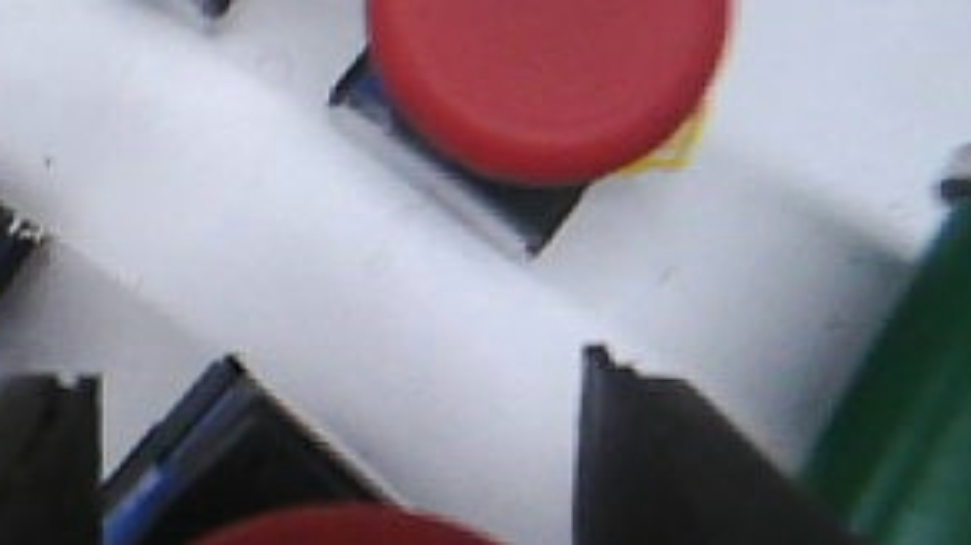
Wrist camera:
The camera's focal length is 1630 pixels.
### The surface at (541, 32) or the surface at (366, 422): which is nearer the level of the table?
surface at (366, 422)

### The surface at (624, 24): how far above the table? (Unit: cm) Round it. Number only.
8

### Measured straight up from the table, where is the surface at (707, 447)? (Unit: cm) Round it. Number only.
13

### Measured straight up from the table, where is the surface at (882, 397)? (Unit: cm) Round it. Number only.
7

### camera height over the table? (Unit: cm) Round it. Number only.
24

